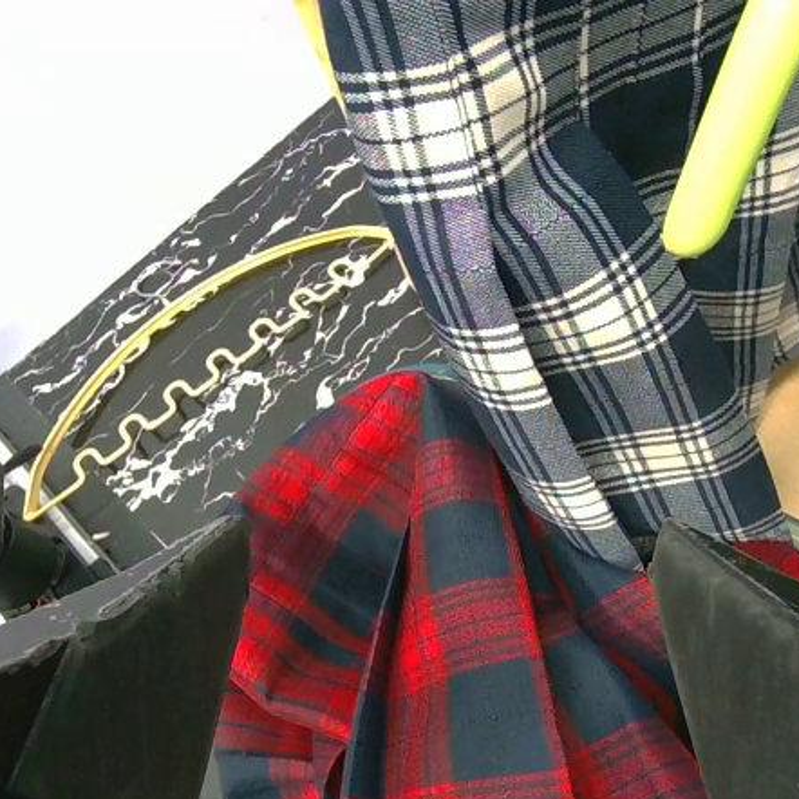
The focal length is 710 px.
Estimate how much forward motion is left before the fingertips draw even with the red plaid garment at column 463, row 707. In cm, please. roughly 2.0 cm
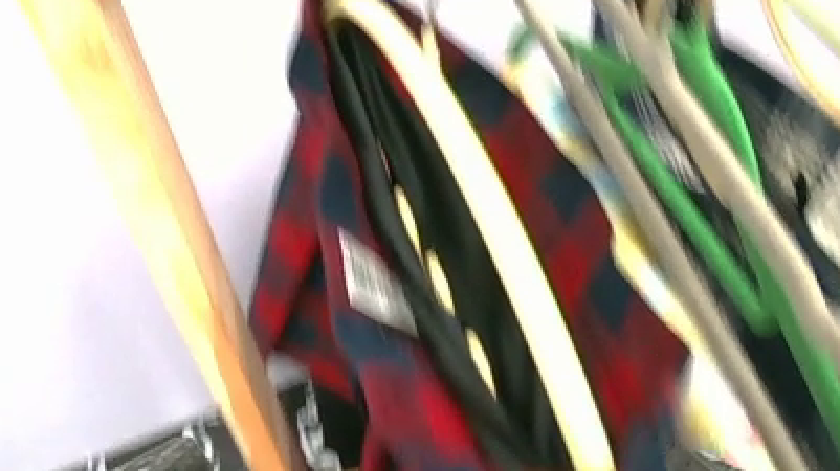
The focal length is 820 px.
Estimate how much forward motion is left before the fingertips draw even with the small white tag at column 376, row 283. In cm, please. roughly 16.2 cm
